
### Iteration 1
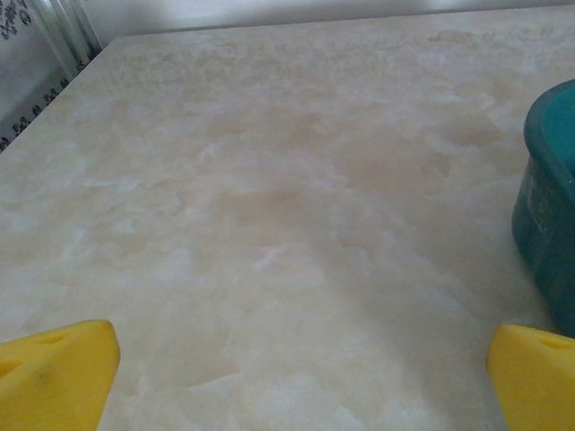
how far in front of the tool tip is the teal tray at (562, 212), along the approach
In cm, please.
4.1 centimeters
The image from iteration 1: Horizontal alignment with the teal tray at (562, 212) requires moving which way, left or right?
right

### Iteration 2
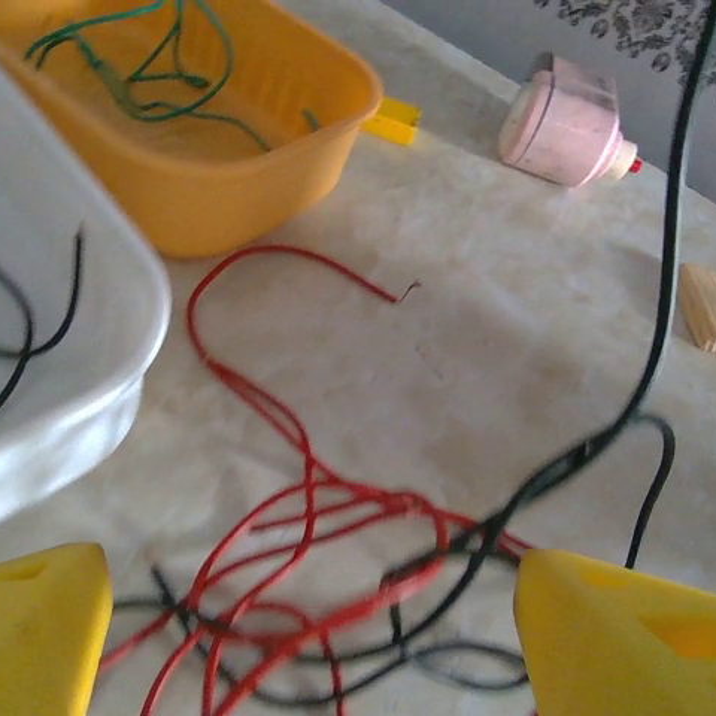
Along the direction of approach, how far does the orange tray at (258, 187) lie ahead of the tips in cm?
20.0 centimeters

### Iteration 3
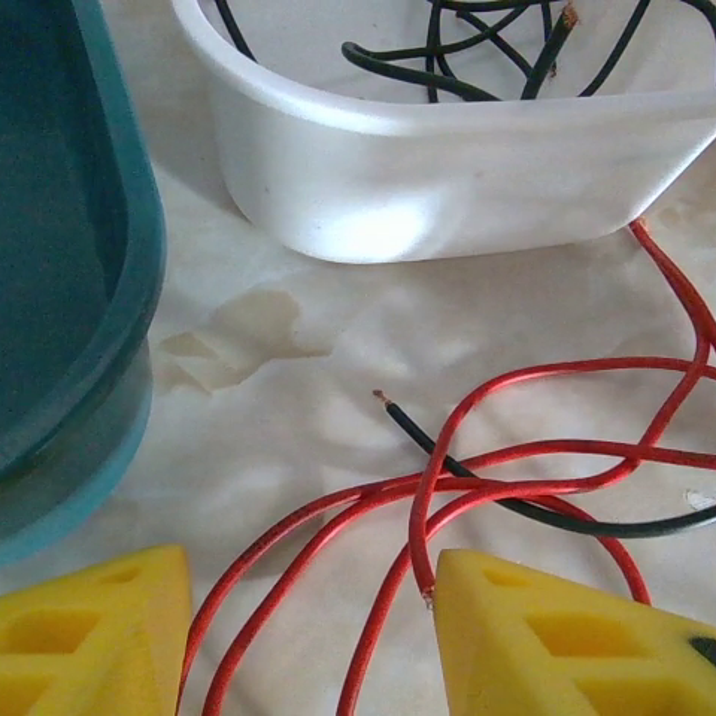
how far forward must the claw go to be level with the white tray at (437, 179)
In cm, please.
7.1 centimeters

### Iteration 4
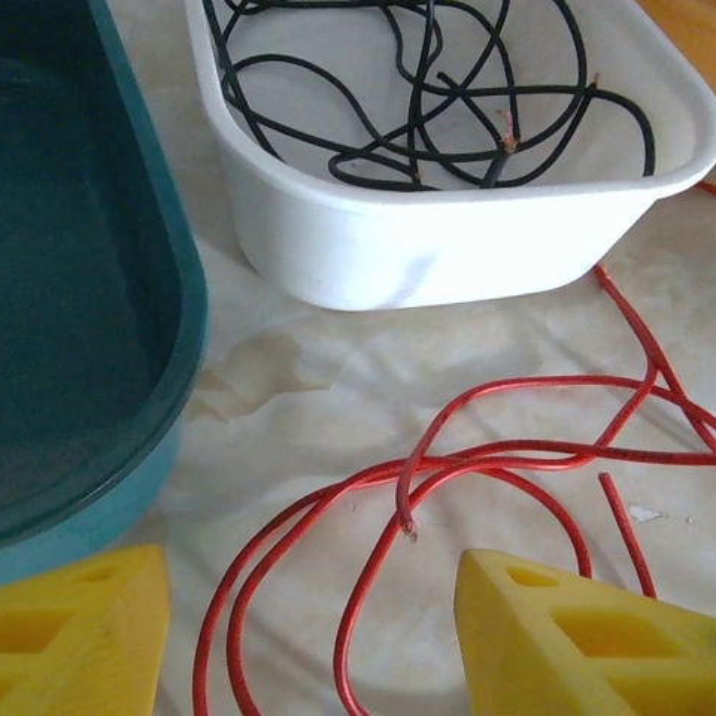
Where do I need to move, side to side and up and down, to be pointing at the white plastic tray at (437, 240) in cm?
3.5 centimeters to the right, 3.1 centimeters up

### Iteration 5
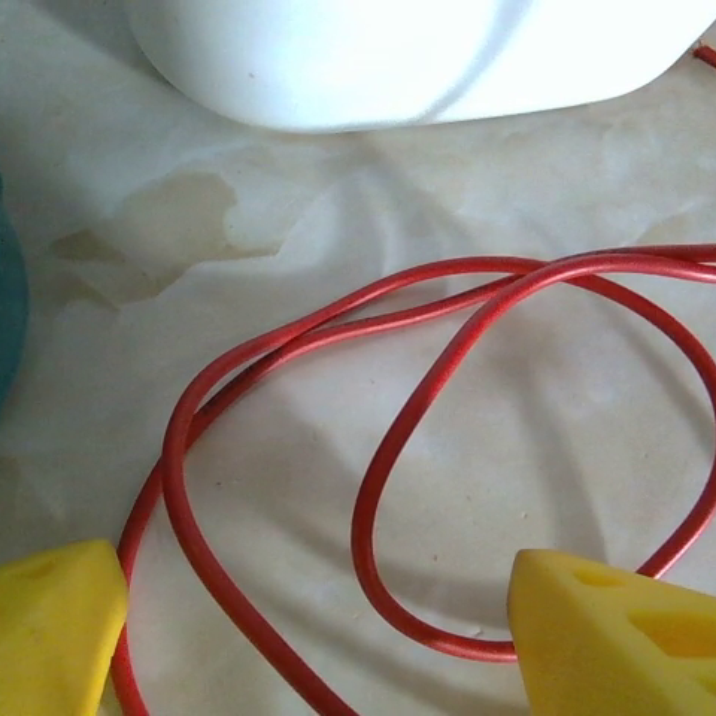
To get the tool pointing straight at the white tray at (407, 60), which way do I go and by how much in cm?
1.8 centimeters to the right, 7.5 centimeters up

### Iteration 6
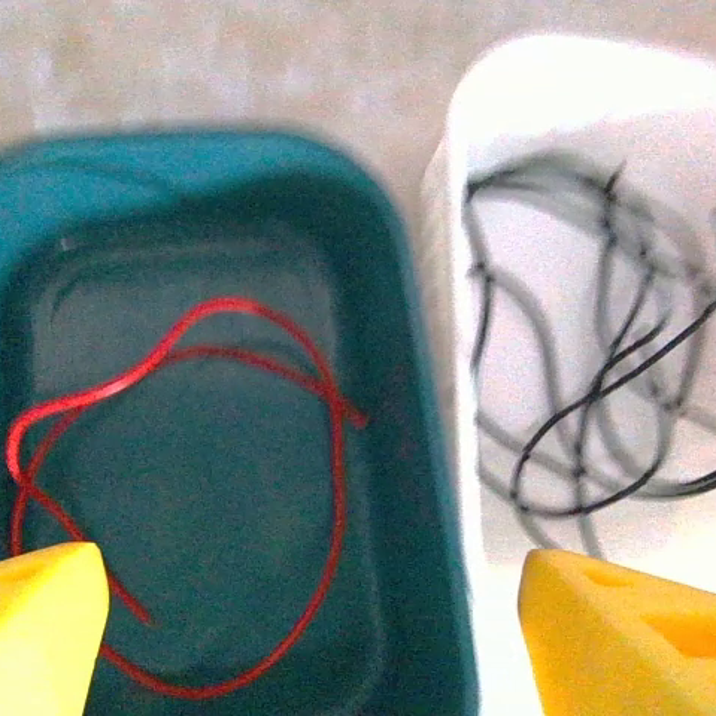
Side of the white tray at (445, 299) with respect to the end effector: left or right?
right
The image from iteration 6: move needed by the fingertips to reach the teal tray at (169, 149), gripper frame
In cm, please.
5.1 centimeters to the left, 4.9 centimeters up, 14.8 centimeters forward
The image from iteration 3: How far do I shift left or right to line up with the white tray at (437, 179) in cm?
2.9 centimeters to the right
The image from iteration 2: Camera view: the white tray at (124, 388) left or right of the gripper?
left
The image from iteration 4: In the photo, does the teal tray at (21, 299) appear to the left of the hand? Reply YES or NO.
YES
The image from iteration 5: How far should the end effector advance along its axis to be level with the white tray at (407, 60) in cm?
5.5 centimeters
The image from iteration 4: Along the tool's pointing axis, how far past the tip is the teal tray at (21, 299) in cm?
11.2 centimeters
